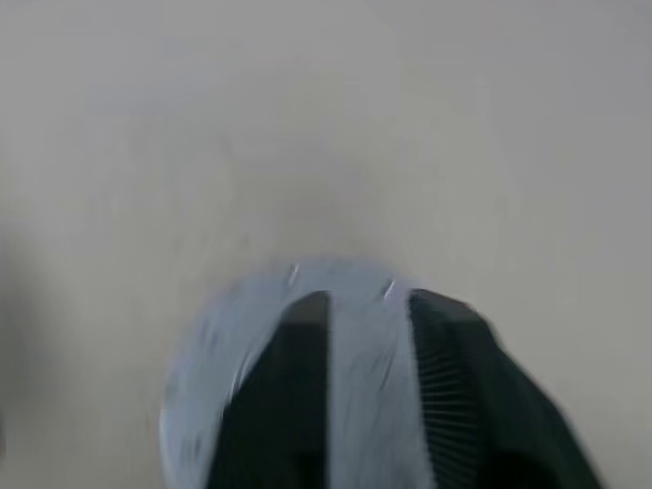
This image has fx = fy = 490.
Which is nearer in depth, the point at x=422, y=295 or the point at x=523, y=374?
The point at x=523, y=374
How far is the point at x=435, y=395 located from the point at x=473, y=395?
1.5 cm
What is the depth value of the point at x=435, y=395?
8.0 cm
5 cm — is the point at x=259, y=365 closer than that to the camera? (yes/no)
No
